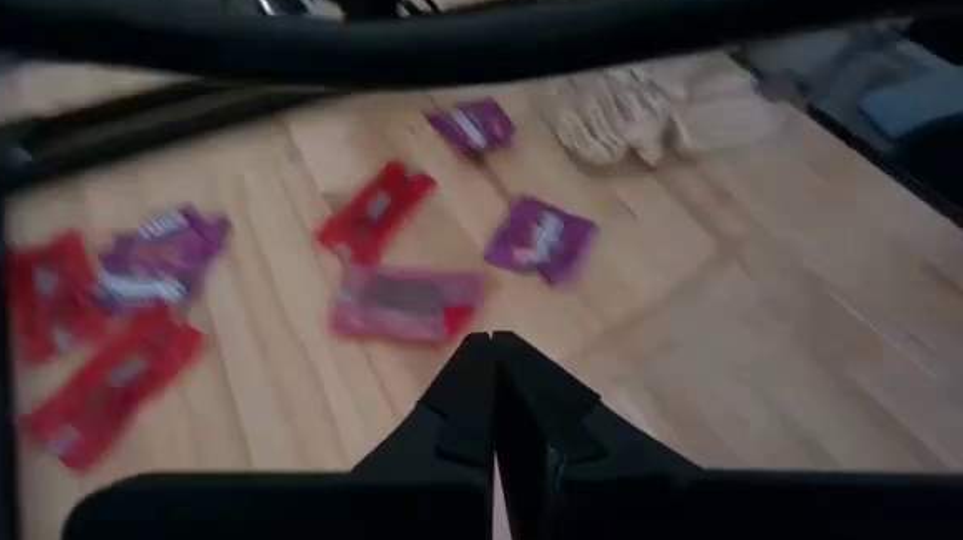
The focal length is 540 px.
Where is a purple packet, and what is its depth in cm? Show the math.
Position in the image: (539, 243)
Endpoints: (499, 225), (582, 259)
Size in pixels = sqrt((582 - 499)**2 + (259 - 225)**2) = 90 px
Physical size ~ 7.2 cm
Depth = focal length * physical size / size in pixels = 540 * 7.2 / 90 = 43.2 cm
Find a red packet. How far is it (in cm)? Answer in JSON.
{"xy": [355, 233], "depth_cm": 43.4}
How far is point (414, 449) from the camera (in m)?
0.063
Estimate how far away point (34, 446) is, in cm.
33.8
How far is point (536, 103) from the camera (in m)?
0.537
